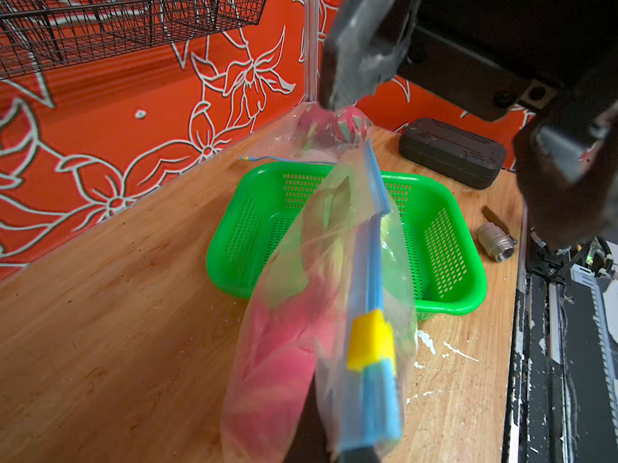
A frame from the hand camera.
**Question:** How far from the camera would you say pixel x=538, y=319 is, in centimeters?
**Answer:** 39.4 cm.

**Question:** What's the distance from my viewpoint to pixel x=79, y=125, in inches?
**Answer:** 18.3 in.

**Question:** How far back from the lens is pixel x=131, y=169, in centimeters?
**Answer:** 56.0 cm.

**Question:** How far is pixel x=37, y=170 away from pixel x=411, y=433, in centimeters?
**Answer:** 65.3 cm.

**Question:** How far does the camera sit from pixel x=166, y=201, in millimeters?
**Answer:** 565 mm.

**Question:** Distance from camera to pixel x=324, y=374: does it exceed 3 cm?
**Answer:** Yes.

